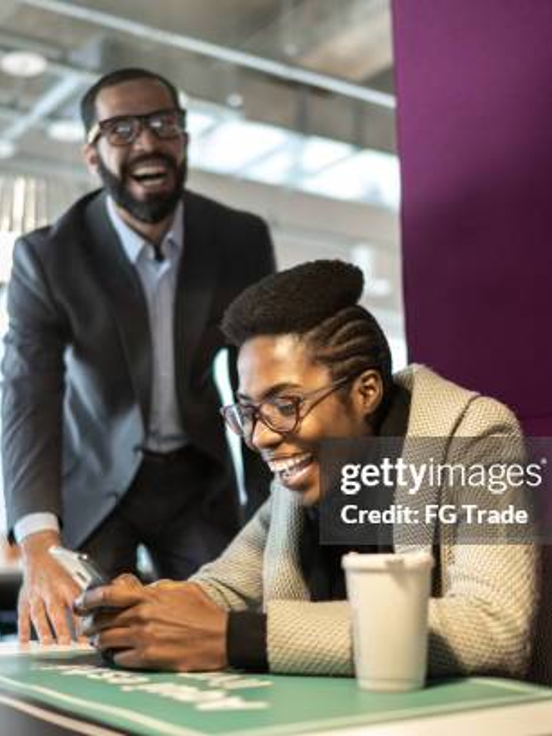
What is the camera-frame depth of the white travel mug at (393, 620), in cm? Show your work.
Edges: (386, 553), (394, 691)
Real size across the view ≈ 12.5 cm
Size in the image = √((394 - 386)² + (691 - 553)²) = 138 px
Focal length ≈ 1130 px
Distance from the camera = focal length × real size / size in the image = 1130 × 12.5 / 138 = 102.4 cm
